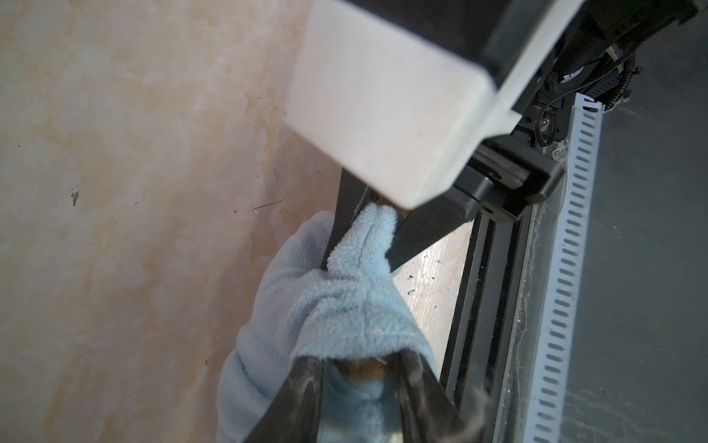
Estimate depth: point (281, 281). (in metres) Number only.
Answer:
0.133
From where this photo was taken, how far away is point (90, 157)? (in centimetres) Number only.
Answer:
25.7
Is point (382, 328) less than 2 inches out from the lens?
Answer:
no
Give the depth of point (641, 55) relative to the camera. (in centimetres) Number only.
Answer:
32.9
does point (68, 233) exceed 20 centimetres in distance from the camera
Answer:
yes
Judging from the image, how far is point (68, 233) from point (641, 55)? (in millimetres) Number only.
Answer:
710
